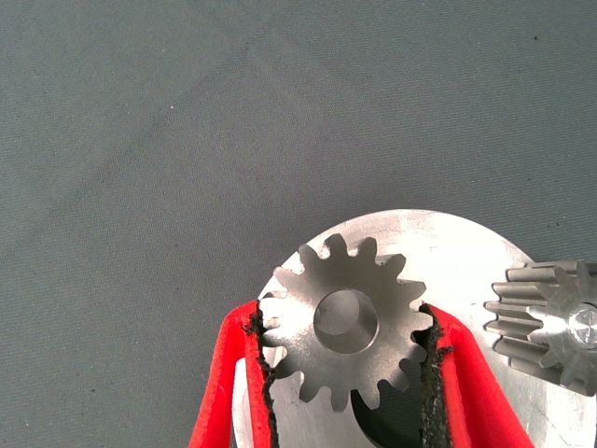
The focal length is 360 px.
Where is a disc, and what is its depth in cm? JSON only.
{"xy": [437, 248], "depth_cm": 13.8}
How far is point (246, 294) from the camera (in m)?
0.142
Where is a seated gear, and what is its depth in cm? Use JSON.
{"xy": [555, 322], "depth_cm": 10.9}
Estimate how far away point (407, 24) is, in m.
0.164
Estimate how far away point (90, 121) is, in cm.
14.9
